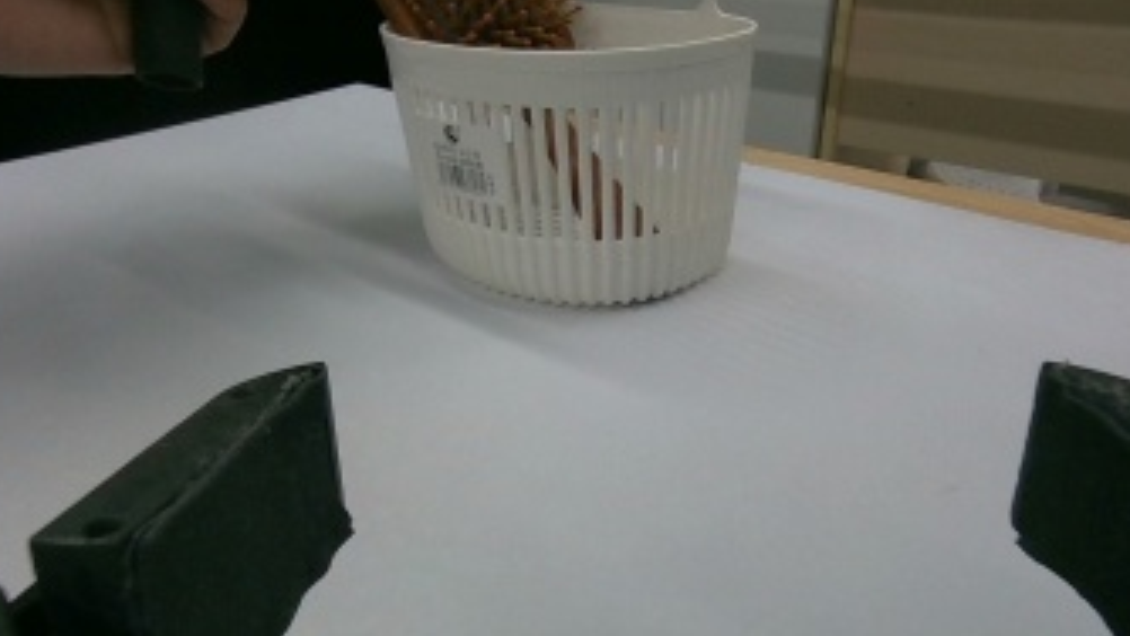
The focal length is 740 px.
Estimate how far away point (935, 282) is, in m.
0.32
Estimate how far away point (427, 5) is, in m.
0.31
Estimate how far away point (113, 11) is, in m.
0.30
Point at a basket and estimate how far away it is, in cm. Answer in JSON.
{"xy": [573, 157], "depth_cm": 26.8}
